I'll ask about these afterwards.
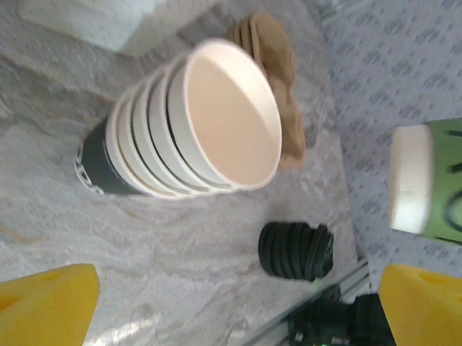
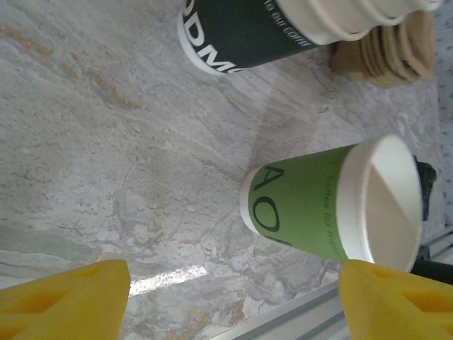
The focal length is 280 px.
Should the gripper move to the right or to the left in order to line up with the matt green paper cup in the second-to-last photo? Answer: right
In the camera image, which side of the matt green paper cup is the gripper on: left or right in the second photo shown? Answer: left
